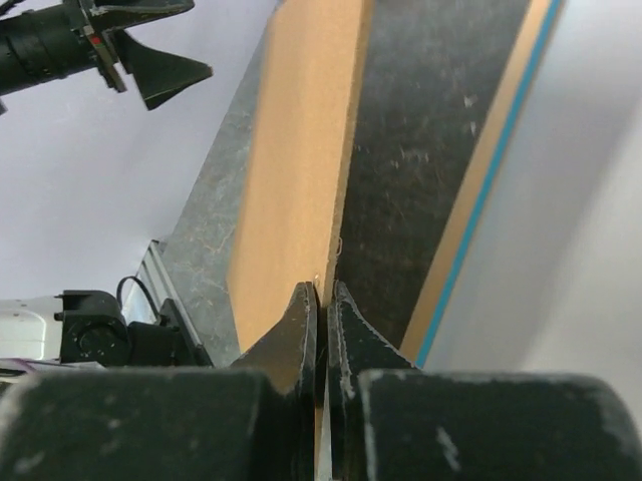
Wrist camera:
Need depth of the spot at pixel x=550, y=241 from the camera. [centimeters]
24.6 centimeters
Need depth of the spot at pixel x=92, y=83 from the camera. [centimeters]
69.4 centimeters
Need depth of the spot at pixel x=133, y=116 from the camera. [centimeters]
73.9 centimeters
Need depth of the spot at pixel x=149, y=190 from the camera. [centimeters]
79.6 centimeters
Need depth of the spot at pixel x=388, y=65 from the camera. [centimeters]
41.9 centimeters
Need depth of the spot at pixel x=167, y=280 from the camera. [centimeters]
70.7 centimeters
